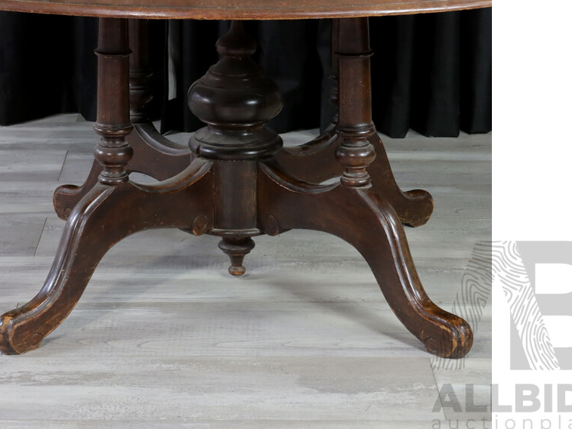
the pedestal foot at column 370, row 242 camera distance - 7.1 ft
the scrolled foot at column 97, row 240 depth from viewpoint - 7.1 ft
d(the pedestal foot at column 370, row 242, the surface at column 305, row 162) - 1.2 ft
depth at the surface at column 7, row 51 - 10.7 ft
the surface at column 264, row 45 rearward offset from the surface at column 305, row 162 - 2.4 ft
